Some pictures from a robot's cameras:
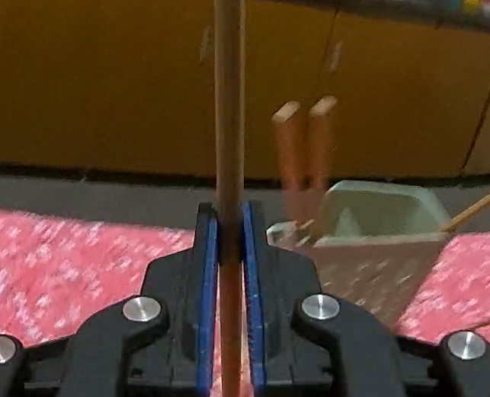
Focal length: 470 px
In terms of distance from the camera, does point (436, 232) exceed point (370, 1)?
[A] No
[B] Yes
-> A
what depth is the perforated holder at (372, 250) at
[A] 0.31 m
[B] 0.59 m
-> A
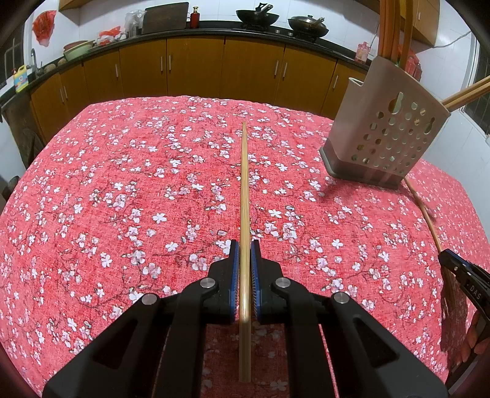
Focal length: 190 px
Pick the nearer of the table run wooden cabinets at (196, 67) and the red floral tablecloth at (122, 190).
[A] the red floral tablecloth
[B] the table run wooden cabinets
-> A
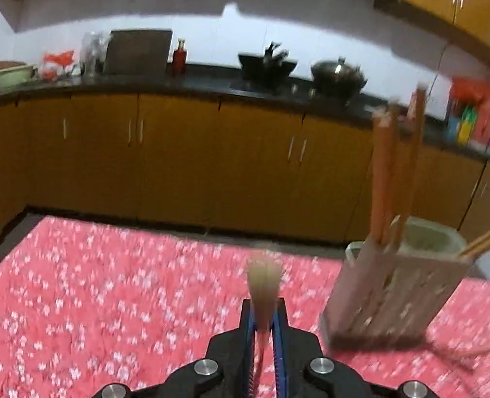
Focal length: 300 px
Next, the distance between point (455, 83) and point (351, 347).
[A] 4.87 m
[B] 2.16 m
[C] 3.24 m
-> B
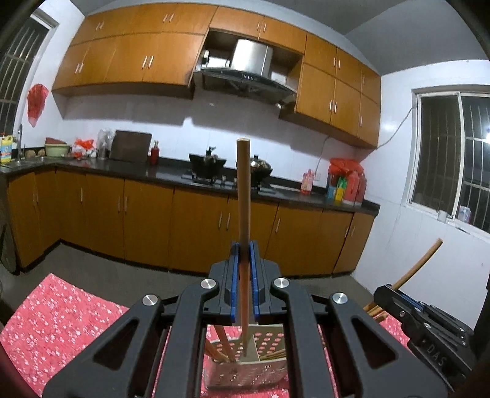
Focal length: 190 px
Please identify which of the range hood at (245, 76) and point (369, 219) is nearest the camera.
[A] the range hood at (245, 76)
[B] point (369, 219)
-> A
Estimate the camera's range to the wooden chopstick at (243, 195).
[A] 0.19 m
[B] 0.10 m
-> B
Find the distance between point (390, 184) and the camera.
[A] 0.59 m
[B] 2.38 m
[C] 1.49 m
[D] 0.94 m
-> C
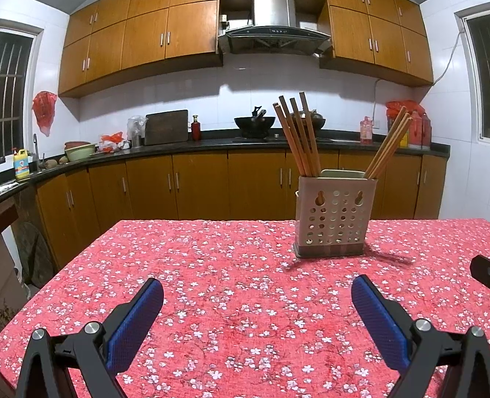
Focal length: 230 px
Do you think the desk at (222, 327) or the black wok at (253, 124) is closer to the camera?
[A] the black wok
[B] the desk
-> B
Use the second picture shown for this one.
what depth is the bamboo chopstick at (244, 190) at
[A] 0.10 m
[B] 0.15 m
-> B
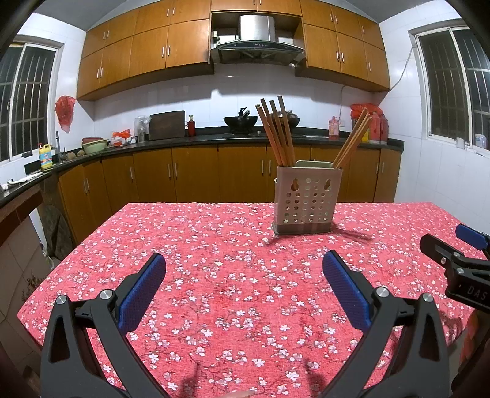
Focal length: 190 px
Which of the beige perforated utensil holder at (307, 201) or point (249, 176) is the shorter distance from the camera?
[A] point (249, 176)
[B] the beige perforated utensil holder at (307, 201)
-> B
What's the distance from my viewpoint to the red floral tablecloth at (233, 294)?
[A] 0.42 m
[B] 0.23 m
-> B
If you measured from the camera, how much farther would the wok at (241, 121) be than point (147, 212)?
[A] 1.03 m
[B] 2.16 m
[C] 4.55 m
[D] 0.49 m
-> A
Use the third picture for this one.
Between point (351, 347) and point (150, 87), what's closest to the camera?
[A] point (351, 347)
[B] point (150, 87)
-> A
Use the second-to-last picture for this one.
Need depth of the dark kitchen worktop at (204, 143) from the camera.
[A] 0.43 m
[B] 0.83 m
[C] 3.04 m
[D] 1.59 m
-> D
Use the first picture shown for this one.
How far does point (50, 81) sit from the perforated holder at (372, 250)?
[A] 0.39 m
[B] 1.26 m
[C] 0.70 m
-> B
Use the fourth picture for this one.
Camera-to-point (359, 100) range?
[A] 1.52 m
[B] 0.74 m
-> A
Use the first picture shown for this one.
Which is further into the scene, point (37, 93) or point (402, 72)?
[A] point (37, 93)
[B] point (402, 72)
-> B
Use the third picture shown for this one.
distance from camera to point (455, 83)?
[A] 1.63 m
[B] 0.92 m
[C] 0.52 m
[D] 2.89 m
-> A
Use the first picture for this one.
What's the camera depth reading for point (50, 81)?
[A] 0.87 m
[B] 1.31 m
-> B
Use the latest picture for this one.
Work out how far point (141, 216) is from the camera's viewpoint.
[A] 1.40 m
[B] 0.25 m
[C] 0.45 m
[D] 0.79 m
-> C
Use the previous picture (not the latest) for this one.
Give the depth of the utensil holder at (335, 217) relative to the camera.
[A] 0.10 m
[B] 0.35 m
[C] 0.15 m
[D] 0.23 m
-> B
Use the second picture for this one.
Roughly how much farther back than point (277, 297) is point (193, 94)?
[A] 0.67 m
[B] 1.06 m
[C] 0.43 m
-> B
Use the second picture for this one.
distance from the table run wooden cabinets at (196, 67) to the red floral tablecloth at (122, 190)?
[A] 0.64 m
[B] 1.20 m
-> B
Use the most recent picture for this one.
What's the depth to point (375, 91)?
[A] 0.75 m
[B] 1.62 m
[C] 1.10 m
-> B
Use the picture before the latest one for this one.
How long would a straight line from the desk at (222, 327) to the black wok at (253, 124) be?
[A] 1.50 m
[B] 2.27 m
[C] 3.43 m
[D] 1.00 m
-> A
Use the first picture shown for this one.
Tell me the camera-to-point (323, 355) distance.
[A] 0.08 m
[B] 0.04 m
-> A
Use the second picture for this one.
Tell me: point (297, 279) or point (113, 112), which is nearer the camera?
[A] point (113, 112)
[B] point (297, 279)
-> B
